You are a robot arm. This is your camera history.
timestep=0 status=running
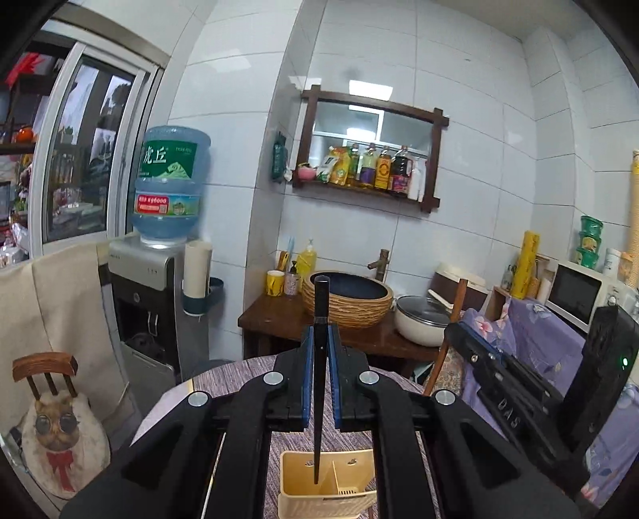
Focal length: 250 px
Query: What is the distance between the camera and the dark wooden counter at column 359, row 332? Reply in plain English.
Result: Around 92.3 cm.
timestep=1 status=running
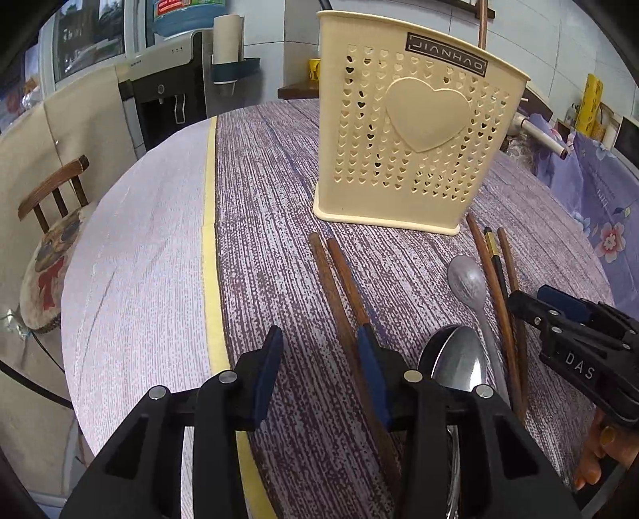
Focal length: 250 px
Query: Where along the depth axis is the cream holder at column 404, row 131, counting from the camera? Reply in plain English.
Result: I'd say 13.0 cm.
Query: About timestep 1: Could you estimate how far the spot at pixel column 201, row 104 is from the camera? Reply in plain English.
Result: About 55.3 cm from the camera.
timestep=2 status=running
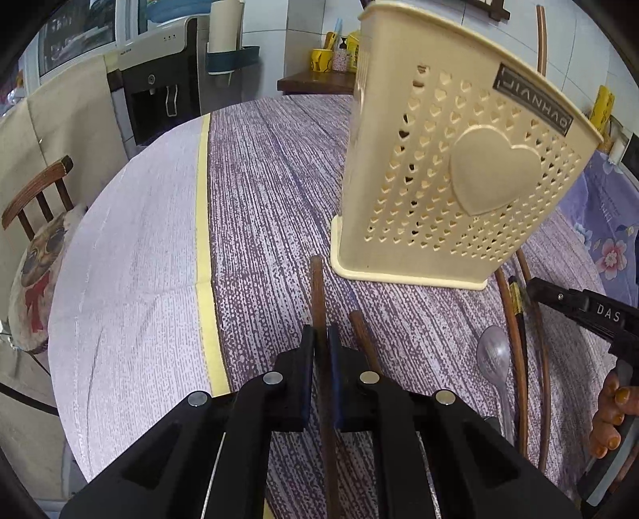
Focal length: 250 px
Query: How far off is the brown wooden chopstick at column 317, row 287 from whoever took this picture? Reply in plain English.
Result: Estimated at 15.4 cm.
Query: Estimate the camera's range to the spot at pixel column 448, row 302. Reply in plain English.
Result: Looks like 15.8 cm.
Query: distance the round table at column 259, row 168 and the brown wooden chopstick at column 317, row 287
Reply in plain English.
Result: About 15.3 cm, straight-line.
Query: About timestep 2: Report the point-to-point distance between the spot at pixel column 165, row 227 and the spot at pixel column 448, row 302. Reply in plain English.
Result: Approximately 23.1 cm.
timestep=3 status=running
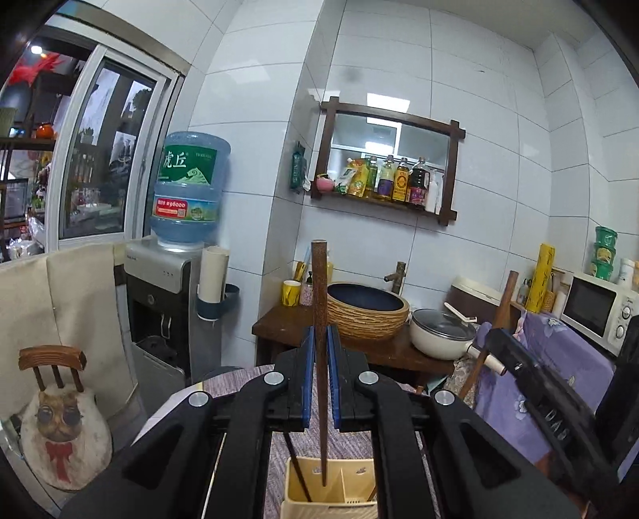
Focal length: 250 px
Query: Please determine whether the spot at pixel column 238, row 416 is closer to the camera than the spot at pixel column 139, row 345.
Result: Yes
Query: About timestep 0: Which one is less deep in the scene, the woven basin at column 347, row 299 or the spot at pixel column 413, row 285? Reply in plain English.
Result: That would be the woven basin at column 347, row 299.
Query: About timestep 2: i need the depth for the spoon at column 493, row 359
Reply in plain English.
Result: Approximately 12.4 cm.
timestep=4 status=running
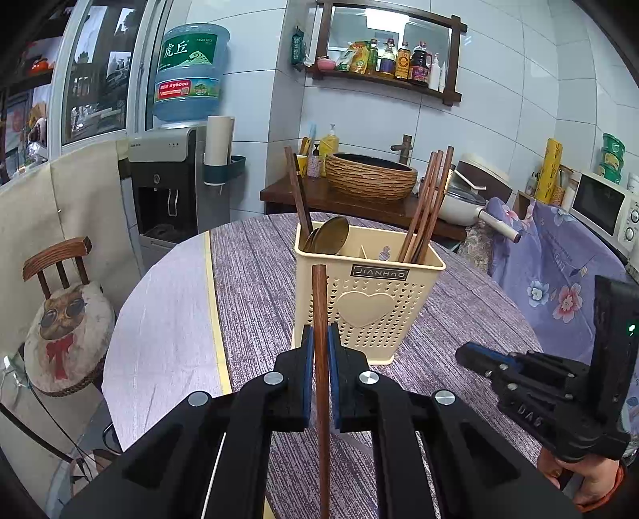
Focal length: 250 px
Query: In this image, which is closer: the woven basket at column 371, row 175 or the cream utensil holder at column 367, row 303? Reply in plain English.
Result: I'd say the cream utensil holder.
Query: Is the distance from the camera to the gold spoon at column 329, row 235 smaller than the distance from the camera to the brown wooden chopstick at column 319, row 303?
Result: No
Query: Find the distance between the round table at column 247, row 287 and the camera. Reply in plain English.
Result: The depth is 38.8 cm.
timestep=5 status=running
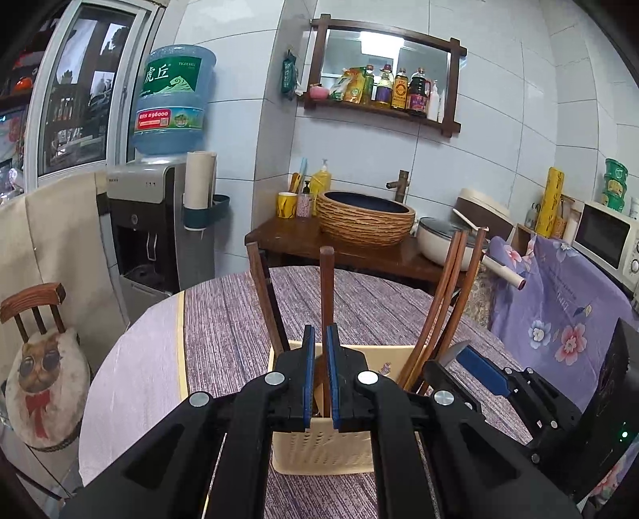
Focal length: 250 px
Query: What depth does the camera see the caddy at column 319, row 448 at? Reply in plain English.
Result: It's 15.3 cm away.
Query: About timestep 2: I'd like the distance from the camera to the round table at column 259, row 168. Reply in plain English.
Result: Depth: 23.4 cm.
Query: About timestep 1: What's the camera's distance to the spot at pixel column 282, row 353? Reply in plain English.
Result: About 11.6 cm.
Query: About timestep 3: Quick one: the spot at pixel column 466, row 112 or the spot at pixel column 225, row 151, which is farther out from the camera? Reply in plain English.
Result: It's the spot at pixel column 466, row 112.
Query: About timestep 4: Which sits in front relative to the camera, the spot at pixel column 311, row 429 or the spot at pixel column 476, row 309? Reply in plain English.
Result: The spot at pixel column 311, row 429 is closest.
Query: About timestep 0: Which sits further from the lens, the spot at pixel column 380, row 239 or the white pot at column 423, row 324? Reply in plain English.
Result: the spot at pixel column 380, row 239
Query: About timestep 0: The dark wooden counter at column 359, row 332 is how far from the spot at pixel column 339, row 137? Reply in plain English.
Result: Around 94.1 cm.
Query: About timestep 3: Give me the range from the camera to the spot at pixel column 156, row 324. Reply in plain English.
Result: Close to 75.2 cm.
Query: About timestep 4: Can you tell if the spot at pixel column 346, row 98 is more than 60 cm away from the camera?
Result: Yes
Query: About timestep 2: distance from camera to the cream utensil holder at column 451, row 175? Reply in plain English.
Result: The camera is 9.3 cm from the cream utensil holder at column 451, row 175.
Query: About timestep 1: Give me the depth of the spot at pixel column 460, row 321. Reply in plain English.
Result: Roughly 13.9 cm.
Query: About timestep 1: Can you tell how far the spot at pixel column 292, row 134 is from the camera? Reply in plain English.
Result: Somewhere near 31.0 cm.
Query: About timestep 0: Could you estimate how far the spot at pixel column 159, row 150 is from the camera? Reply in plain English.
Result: Roughly 57.6 cm.
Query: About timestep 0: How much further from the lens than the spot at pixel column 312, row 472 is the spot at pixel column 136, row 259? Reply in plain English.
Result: The spot at pixel column 136, row 259 is farther by 36.3 cm.
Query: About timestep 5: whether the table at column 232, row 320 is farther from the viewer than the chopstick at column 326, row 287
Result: Yes
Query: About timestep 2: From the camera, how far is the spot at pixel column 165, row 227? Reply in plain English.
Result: About 17.6 cm from the camera.
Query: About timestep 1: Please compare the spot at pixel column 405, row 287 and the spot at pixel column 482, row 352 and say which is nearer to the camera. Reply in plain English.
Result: Going with the spot at pixel column 482, row 352.
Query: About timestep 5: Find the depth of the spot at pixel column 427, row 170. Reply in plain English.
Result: About 103.0 cm from the camera.
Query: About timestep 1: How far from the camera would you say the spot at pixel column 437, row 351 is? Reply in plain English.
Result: Its depth is about 10.7 cm.
